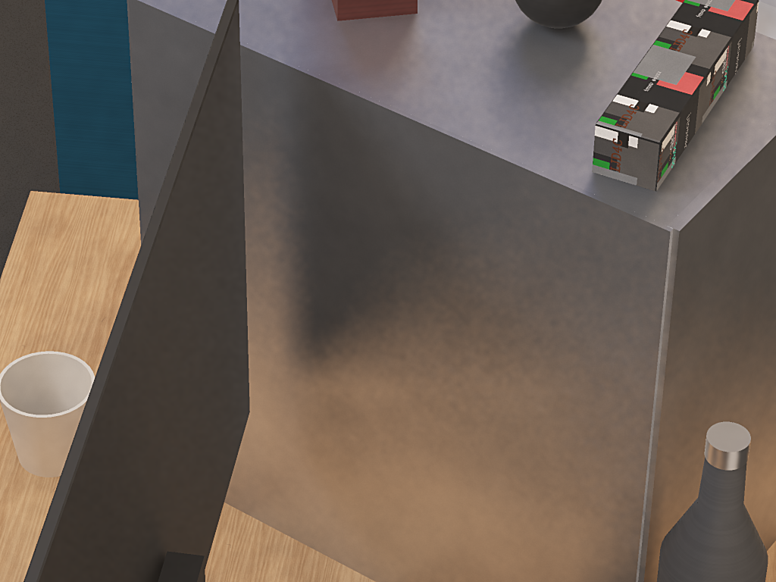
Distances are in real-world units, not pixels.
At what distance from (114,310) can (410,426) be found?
0.462 m

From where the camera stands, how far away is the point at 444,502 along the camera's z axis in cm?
212.8

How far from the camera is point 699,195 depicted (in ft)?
6.108

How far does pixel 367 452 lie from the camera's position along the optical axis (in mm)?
2152

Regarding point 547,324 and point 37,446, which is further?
point 37,446

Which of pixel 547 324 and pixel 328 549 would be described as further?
pixel 328 549

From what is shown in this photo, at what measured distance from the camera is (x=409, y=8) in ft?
6.603

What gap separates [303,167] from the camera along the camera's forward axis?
2016mm

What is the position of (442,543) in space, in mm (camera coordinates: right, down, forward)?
(41, 192, 2157)

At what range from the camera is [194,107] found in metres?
1.825

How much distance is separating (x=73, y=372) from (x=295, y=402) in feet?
0.785

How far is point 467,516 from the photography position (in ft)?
6.958

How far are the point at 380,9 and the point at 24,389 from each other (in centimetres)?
51.4

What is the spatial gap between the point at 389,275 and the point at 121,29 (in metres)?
1.648

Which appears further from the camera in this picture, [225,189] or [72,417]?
[72,417]

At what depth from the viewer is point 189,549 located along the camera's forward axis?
1961mm

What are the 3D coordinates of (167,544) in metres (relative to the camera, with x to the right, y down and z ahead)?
(-0.146, 0.167, 1.874)

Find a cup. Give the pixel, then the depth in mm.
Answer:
(45, 407), 2345 mm
